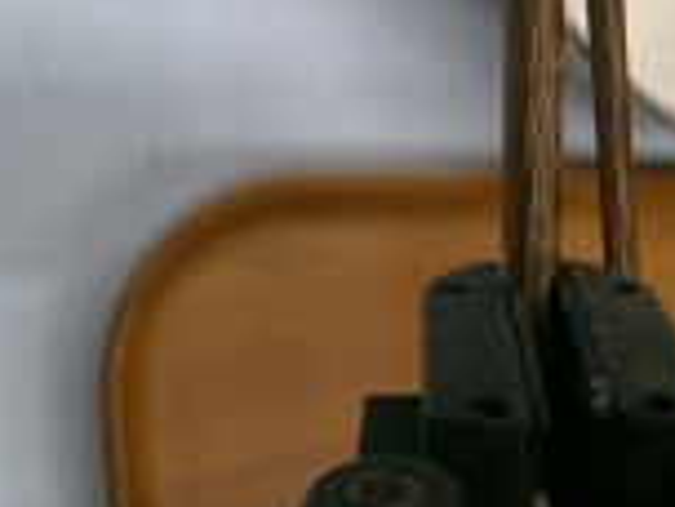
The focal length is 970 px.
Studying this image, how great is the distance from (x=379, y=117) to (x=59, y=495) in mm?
84

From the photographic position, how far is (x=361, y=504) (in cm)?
6.8

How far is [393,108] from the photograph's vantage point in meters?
0.179

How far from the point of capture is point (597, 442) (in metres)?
0.076

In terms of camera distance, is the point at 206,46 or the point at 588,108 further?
the point at 588,108

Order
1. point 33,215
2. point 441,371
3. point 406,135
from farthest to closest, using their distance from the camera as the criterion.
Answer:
point 406,135 → point 33,215 → point 441,371

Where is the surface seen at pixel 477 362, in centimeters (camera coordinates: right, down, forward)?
(1.2, 1.0, 8.4)

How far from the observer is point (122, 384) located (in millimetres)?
145

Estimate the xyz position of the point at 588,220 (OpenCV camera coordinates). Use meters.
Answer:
(0.050, -0.007, 0.189)

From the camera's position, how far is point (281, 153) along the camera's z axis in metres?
0.169

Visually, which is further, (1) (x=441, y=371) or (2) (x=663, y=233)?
(2) (x=663, y=233)

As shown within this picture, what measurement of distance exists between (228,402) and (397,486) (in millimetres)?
88

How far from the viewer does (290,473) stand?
0.159m

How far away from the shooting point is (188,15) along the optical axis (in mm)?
163

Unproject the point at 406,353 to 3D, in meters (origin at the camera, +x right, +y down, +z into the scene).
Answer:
(0.013, 0.018, 0.171)

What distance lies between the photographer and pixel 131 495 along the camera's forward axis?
149 mm

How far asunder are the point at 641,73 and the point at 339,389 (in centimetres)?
8.9

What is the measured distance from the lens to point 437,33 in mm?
184

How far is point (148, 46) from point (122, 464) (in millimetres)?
65

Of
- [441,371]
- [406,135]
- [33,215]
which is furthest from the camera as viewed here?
[406,135]

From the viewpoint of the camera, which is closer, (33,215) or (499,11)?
(33,215)

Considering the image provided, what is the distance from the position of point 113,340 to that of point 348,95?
61mm
